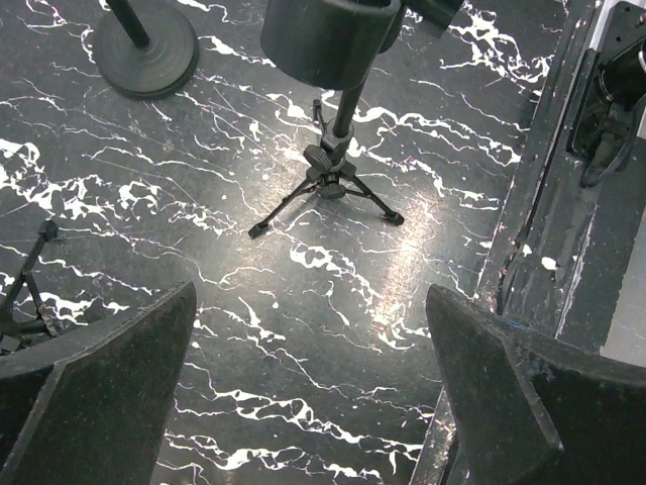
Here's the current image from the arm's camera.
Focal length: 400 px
Operator: Which is closer: the spot at pixel (260, 71), the empty clip located at (332, 40)? Return JSON.
Robot: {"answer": "empty clip located at (332, 40)"}
Operator: quick q: the tripod stand located at (328, 183) under 27 cm from the cam? Return JSON.
Robot: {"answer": false}
Operator: Estimate how far from the lens the spot at pixel (114, 383) is. Measure in centimetres. Return JSON.
Robot: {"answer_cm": 9.0}
